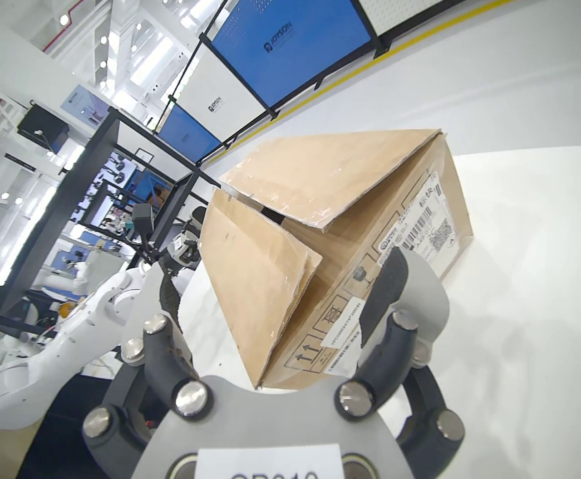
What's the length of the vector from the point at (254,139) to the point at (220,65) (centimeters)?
Estimated: 88.6 centimeters.
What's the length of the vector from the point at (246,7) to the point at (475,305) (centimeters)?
Estimated: 263.0 centimeters.
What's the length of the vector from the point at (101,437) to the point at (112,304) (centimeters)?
Estimated: 46.8 centimeters.
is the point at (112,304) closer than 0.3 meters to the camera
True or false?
false
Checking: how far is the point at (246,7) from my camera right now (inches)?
68.8 inches.
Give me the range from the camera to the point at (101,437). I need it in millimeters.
The point at (101,437) sits about 58 millimeters away.
